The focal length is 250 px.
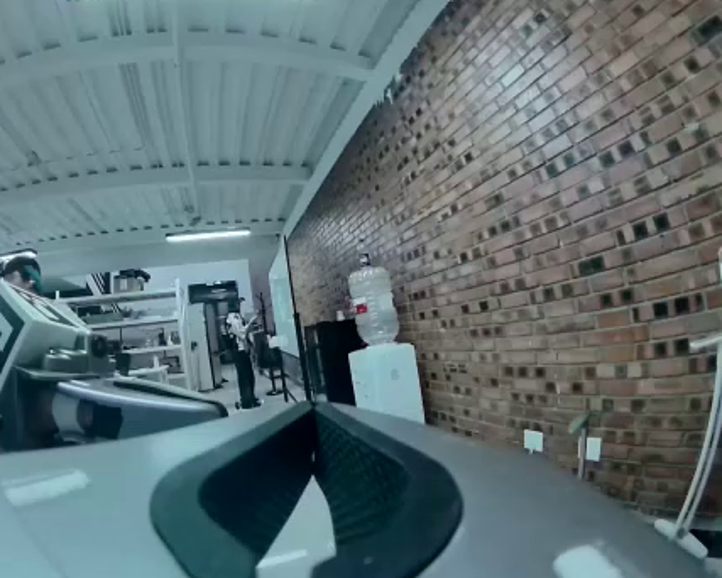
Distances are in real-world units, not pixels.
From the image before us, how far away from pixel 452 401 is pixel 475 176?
3.796 ft

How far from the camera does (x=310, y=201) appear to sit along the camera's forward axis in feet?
9.360

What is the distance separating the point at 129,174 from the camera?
1.864 m

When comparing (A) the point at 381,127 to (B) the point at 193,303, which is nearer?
(A) the point at 381,127

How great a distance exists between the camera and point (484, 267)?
3.724 ft

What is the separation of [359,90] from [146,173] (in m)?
2.287

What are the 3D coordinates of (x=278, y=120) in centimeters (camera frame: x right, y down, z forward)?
(-71.9, -157.0, 201.9)

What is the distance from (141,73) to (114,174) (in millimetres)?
1349

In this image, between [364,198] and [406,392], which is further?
[364,198]

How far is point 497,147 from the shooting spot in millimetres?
965

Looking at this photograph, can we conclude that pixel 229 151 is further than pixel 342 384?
Yes

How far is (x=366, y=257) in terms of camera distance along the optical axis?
5.081 feet

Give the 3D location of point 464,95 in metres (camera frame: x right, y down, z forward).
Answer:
(0.521, -0.901, 1.025)

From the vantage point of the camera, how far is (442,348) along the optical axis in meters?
1.409

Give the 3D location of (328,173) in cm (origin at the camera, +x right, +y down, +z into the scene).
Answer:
(-28.8, -112.7, 233.7)

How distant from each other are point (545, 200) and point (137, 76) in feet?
8.174

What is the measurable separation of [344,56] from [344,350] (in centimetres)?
219.7

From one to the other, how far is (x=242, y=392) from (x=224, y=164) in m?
3.057

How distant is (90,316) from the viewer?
2.583 m

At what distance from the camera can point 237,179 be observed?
8.032ft

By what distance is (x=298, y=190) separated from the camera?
3.281 metres

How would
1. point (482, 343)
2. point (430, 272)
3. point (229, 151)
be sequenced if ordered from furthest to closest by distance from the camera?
point (229, 151) > point (430, 272) > point (482, 343)

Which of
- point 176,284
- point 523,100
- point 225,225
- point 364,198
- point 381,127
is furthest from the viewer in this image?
point 225,225
